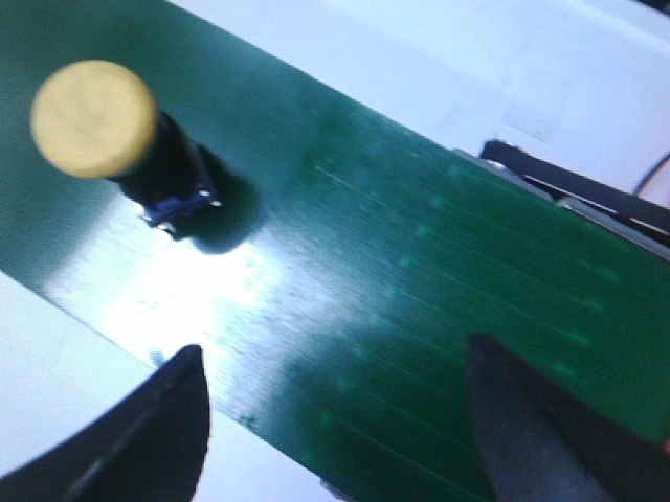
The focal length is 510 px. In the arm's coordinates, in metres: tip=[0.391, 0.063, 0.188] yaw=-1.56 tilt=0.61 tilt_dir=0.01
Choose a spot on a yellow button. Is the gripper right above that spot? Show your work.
Yellow button: pixel (94, 115)
Where the gripper would land: (343, 375)
Offset right in the picture ≈ -0.072 m
Offset up in the picture ≈ 0.078 m
Picture right, in the arm's axes = (cos(yaw), sin(yaw)) = (cos(-1.56), sin(-1.56)) = (0.011, -1.000)
Picture up, in the arm's axes = (-sin(yaw), cos(yaw)) = (1.000, 0.011)
Move = offset right · picture right + offset up · picture up = -0.072 · (0.011, -1.000) + 0.078 · (1.000, 0.011) = (0.077, 0.073) m
Target = tip + move = (0.391, 0.063) + (0.077, 0.073) = (0.468, 0.136) m
Distance to move = √(0.077² + 0.073²) = 0.106 m
Lined up (within 0.02 m)? 0.106 ≥ 0.02, so no
